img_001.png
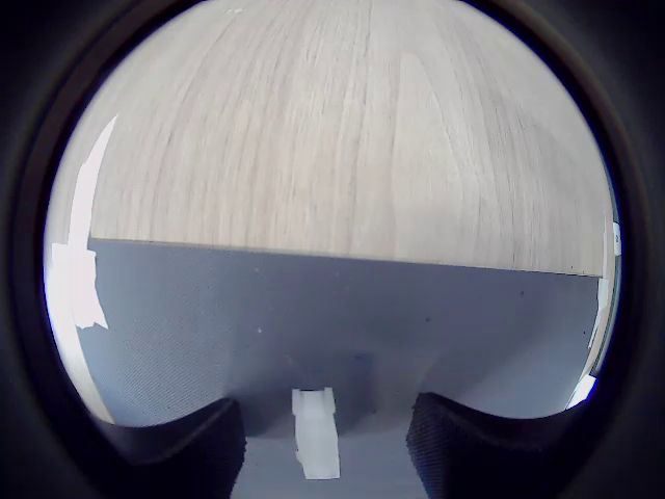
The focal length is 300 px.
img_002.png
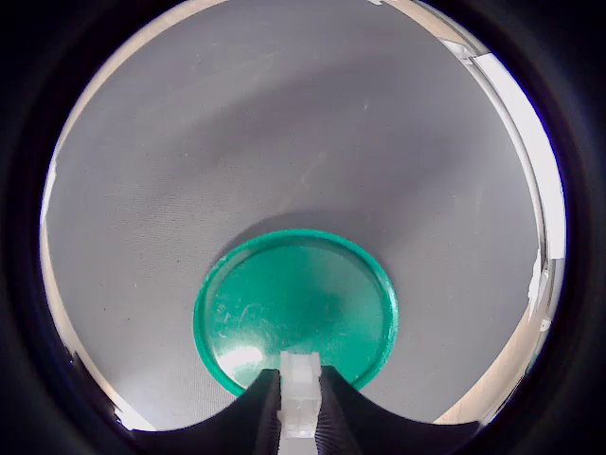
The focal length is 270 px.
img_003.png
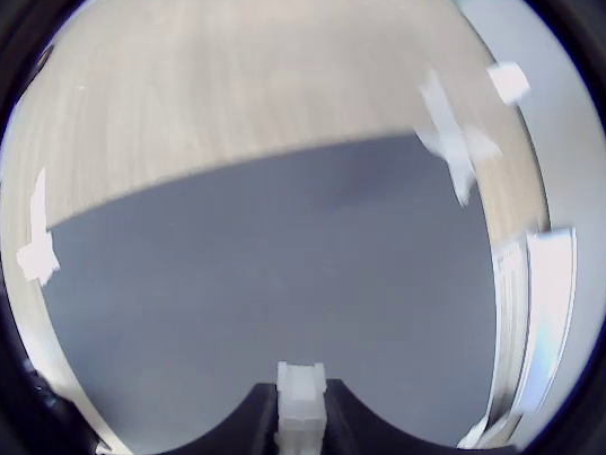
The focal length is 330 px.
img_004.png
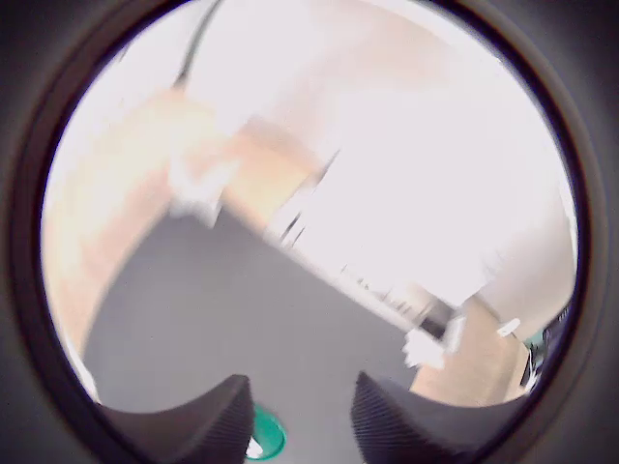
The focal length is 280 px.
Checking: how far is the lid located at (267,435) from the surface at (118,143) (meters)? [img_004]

0.501

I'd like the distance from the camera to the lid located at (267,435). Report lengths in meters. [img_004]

0.205

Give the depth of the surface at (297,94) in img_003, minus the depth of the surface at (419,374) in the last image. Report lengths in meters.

-0.092

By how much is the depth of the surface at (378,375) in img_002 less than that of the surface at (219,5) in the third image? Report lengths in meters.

0.085

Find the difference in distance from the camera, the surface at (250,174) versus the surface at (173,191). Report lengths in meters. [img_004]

0.054

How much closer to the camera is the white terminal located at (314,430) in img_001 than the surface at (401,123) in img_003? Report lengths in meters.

0.164

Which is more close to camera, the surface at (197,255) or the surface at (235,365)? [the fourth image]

surface at (235,365)

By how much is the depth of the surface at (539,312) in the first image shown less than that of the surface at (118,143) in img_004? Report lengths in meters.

0.216

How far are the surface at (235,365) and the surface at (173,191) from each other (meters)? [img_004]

0.231

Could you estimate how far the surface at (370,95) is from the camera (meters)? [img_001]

0.077

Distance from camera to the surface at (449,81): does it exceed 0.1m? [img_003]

yes

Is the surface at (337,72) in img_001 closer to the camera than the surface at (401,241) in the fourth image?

yes

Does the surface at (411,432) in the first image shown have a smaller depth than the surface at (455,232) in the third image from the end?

yes

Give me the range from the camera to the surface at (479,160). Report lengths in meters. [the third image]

0.244

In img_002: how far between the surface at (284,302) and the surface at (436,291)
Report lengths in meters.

0.075

